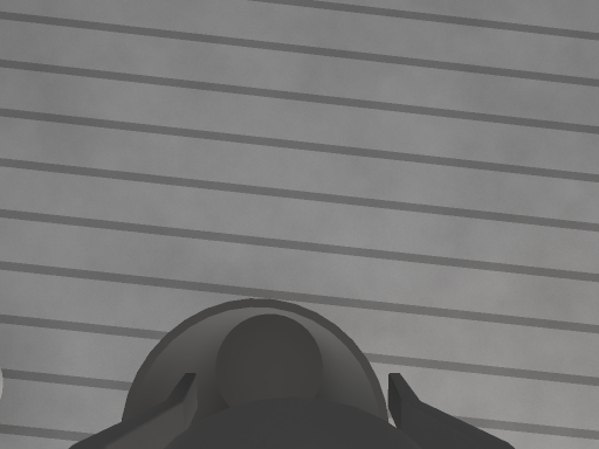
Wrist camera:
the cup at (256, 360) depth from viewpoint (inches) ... 8.2
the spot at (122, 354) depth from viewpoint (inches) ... 8.3
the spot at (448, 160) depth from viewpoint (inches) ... 8.8
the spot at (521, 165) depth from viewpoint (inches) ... 8.8
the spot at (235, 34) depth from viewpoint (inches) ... 8.9
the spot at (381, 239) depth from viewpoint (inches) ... 8.6
